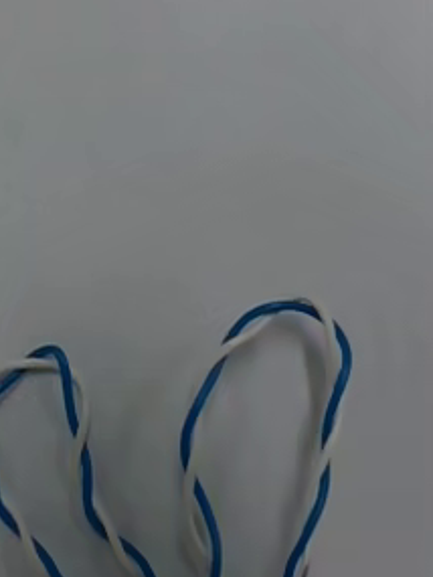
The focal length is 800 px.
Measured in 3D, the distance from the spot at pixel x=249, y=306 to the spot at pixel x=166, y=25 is 3.4cm.
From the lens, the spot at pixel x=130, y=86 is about 9.7cm away.
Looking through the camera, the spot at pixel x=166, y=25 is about 9.6cm away.
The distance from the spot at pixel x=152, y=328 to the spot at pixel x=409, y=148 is 3.8cm.
